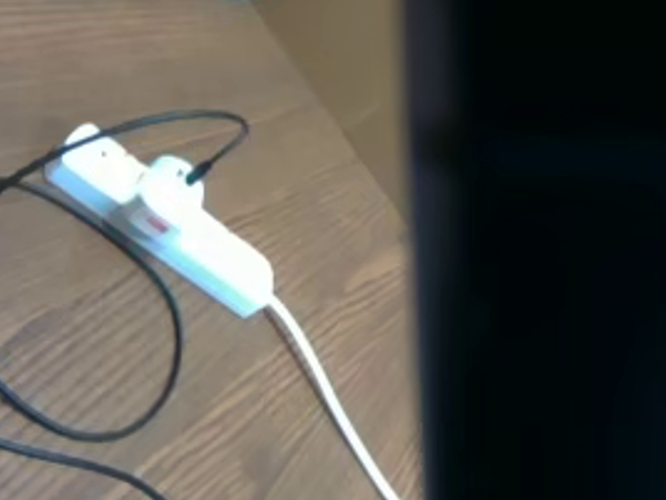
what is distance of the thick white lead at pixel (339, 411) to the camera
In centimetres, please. 76.5 cm
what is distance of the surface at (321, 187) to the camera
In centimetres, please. 97.9 cm
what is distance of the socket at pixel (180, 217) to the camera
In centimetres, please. 66.2 cm
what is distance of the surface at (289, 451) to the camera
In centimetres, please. 69.2 cm
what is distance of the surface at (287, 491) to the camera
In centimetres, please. 66.4 cm
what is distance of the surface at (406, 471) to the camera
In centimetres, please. 79.4 cm
